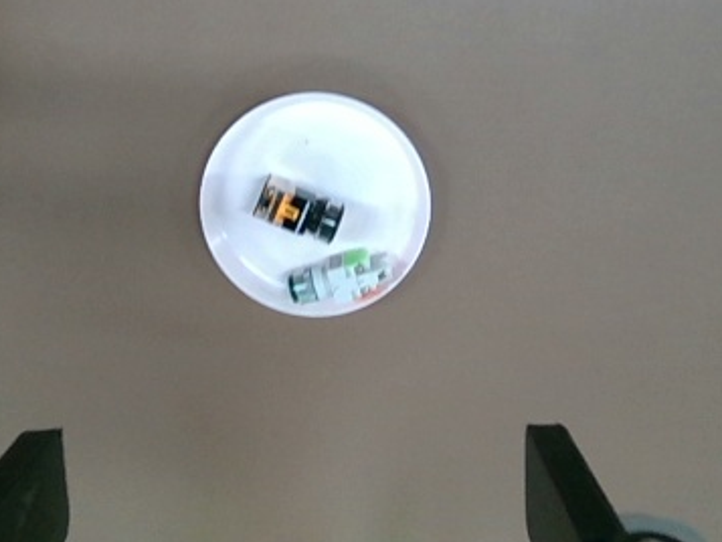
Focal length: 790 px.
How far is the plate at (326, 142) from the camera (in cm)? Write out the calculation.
Real size ≈ 18.4 cm
Edges: (201, 205), (429, 205)
Apparent size = 429 − 201 = 228 px
Depth = focal length × real size ÷ apparent size = 790 × 18.4 ÷ 228 = 63.8 cm
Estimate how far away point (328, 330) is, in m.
0.667
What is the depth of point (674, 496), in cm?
69.4
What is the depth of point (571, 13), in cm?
60.9
